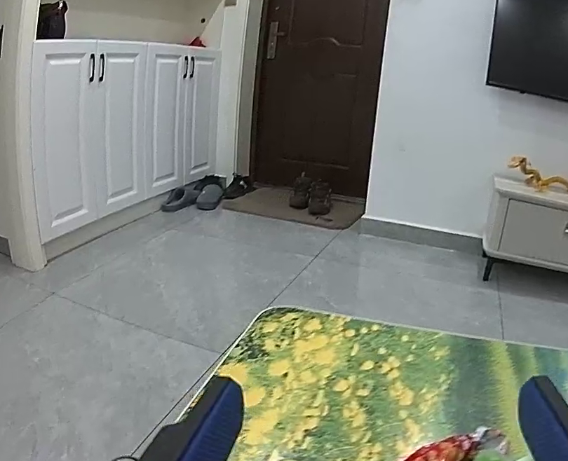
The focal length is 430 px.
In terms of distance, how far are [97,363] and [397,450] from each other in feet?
3.39

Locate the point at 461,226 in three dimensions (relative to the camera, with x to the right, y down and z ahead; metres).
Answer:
(0.857, -0.026, 1.949)

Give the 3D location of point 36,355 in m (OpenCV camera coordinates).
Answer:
(-0.769, 0.346, 1.104)

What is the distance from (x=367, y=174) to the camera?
2.67m

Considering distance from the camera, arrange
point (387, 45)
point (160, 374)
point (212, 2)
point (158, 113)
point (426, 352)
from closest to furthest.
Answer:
point (426, 352), point (160, 374), point (387, 45), point (158, 113), point (212, 2)

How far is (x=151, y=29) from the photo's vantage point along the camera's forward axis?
2.29 metres

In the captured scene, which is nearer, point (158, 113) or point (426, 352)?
point (426, 352)

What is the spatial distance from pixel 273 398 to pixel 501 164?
1790mm

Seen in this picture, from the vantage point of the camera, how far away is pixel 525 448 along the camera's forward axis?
0.948 ft

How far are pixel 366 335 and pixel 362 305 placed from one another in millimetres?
1023

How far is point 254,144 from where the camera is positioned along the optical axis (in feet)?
9.83

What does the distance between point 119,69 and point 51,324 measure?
1240 mm

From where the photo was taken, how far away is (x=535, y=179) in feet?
5.26

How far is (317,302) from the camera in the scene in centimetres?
149.2

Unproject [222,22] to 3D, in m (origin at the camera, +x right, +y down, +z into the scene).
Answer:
(-0.466, -1.377, 2.608)

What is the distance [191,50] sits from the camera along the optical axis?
2370mm

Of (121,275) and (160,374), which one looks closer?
(160,374)

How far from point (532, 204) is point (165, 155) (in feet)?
6.33

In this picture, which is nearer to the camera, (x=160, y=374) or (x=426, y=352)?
(x=426, y=352)

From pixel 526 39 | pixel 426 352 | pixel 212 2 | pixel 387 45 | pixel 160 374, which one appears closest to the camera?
pixel 426 352

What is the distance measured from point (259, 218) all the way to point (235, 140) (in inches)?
28.19

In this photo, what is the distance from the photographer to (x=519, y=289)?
1.60 meters

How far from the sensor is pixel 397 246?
79.87 inches
